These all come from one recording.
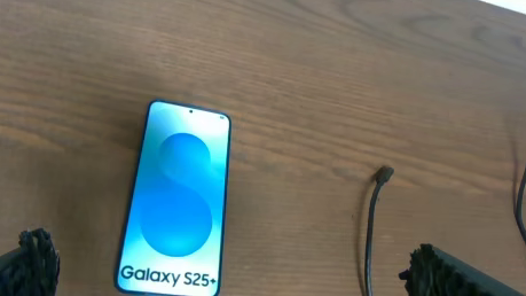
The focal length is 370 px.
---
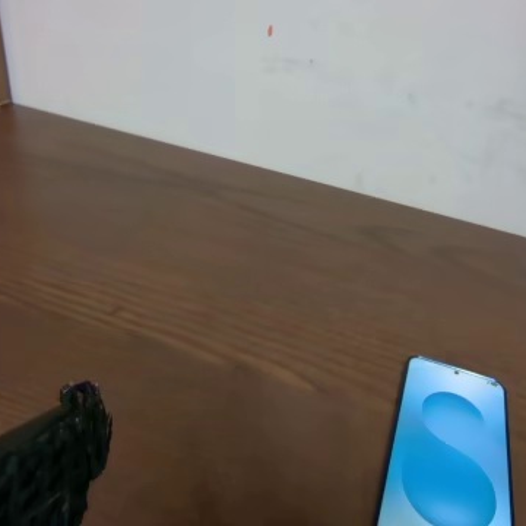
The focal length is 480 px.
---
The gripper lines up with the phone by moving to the right.
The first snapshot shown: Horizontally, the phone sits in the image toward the left.
